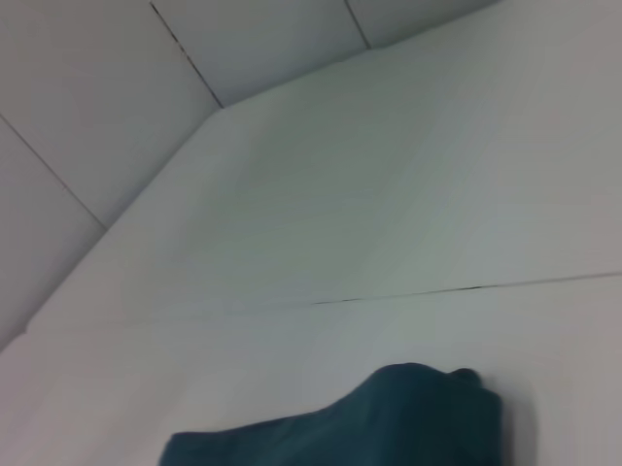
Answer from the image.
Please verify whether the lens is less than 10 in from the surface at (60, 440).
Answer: Nope.
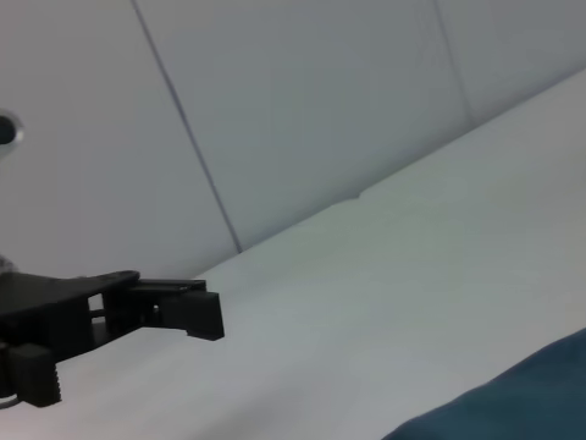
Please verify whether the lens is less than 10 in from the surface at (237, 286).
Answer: Nope.
